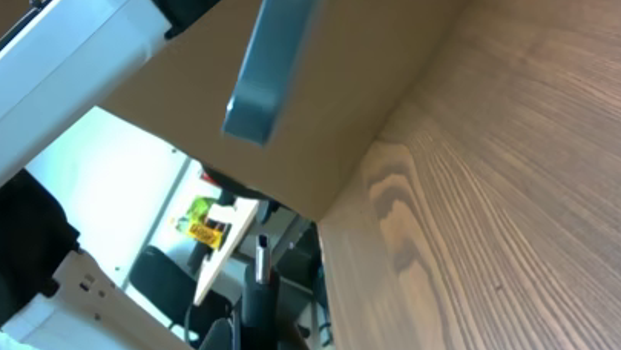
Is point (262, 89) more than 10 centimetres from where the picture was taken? No.
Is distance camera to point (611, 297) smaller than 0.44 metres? Yes.
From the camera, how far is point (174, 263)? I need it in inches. 93.8 inches.
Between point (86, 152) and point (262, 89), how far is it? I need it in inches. 101.1 inches.
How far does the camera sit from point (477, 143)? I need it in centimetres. 57.6 centimetres.
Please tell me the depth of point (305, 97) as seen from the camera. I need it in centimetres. 83.9 centimetres.
